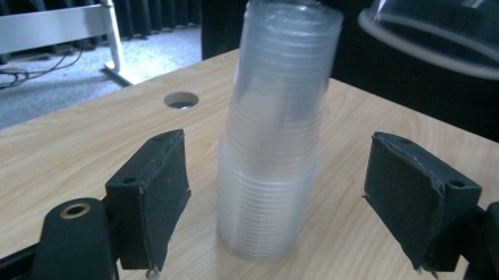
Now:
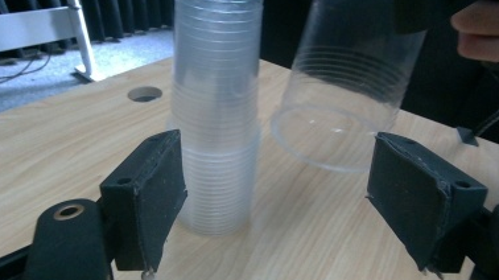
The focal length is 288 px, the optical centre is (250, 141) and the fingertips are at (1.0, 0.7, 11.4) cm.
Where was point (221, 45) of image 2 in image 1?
[289, 69]
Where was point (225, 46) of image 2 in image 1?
[293, 71]
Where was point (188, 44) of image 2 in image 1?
[253, 65]
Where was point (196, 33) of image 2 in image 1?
[263, 55]
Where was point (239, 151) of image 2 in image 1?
[297, 180]
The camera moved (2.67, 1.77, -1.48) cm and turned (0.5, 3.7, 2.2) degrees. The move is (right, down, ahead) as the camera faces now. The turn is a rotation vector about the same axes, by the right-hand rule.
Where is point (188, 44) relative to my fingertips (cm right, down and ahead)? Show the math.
Match in image 1: (253, 65)
Lens distortion: small
Without the rotation = (253, 65) rotated by (-0.5, -3.7, -2.2) degrees = (232, 68)
Parallax in x = 232 − 188 = 44 px
Pixels from centre = 232 − 250 = -18 px
Depth = (focal length × move right − pixels from centre × move ahead) ÷ parallax = (288 × 2.67 − (-18) × (-1.48)) ÷ 44 = (768.96 − 26.64) ÷ 44 = 742.32 ÷ 44 = 16.9 cm
Right of the camera = (x − centre x) × depth ÷ focal length = (188 − 250) × 16.9 ÷ 288 = -3.6 cm
Down from the camera = (y − centre y) × depth ÷ focal length = (44 − 141) × 16.9 ÷ 288 = -5.7 cm
From the fingertips = (right, down, depth) − fingertips = (-3.6, -5.7, 16.9) − (1.0, 0.7, 11.4) = (-4.6, -6.4, 5.5) cm
Between the fingers? no
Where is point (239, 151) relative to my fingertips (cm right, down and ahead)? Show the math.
Match in image 1: (297, 180)
Lens distortion: small
Without the rotation = (297, 180) rotated by (-0.5, -3.7, -2.2) degrees = (280, 181)
Parallax in x = 280 − 239 = 41 px
Pixels from centre = 280 − 250 = 30 px
Depth = (focal length × move right − pixels from centre × move ahead) ÷ parallax = (288 × 2.67 − 30 × (-1.48)) ÷ 41 = (768.96 − (-44.4)) ÷ 41 = 813.36 ÷ 41 = 19.8 cm
Right of the camera = (x − centre x) × depth ÷ focal length = (239 − 250) × 19.8 ÷ 288 = -0.8 cm
Down from the camera = (y − centre y) × depth ÷ focal length = (151 − 141) × 19.8 ÷ 288 = 0.7 cm
From the fingertips = (right, down, depth) − fingertips = (-0.8, 0.7, 19.8) − (1.0, 0.7, 11.4) = (-1.8, 0.0, 8.4) cm
Between the fingers? no
